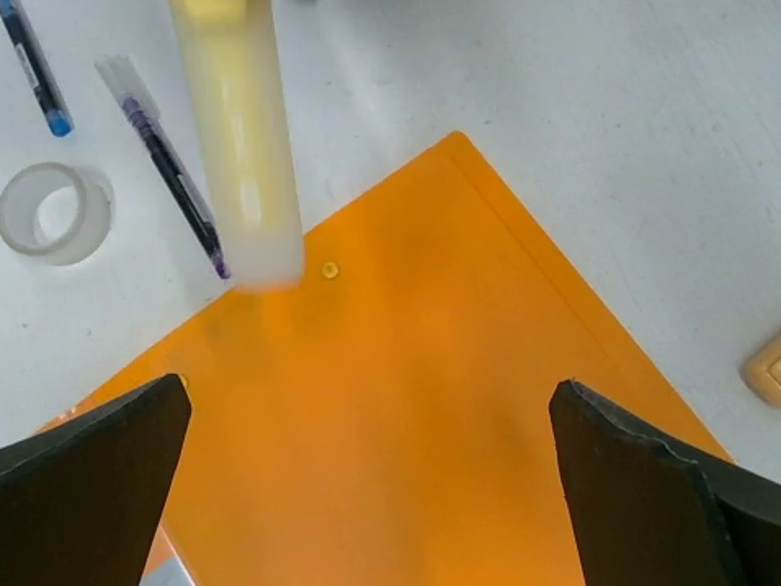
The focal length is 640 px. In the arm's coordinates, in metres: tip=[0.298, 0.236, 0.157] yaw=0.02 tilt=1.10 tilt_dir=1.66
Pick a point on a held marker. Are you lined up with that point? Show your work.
Held marker: at (234, 102)
Going straight down, the gripper lands at: (425, 425)
Offset right in the picture ≈ -0.034 m
Offset up in the picture ≈ 0.076 m
Picture right, in the arm's axes = (cos(yaw), sin(yaw)) = (cos(0.02), sin(0.02)) = (1.000, 0.020)
Picture up, in the arm's axes = (-sin(yaw), cos(yaw)) = (-0.020, 1.000)
Move = offset right × picture right + offset up × picture up = -0.034 × (1.000, 0.020) + 0.076 × (-0.020, 1.000) = (-0.036, 0.075) m
Goal = tip + move = (0.298, 0.236) + (-0.036, 0.075) = (0.262, 0.311) m
Length of the move = √((-0.036)² + 0.075²) = 0.083 m
Lined up (within 0.02 m)? 0.083 ≥ 0.02, so no
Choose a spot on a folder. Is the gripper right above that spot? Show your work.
Folder: at (409, 479)
Going straight down, the gripper lands at: (425, 425)
Offset right in the picture ≈ -0.006 m
Offset up in the picture ≈ -0.022 m
Picture right, in the arm's axes = (cos(yaw), sin(yaw)) = (cos(0.02), sin(0.02)) = (1.000, 0.020)
Picture up, in the arm's axes = (-sin(yaw), cos(yaw)) = (-0.020, 1.000)
Move = offset right × picture right + offset up × picture up = -0.006 × (1.000, 0.020) + (-0.022) × (-0.020, 1.000) = (-0.006, -0.022) m
Goal = tip + move = (0.298, 0.236) + (-0.006, -0.022) = (0.292, 0.214) m
Length of the move = √((-0.006)² + (-0.022)²) = 0.023 m
Lined up (within 0.02 m)? 0.023 ≥ 0.02, so no
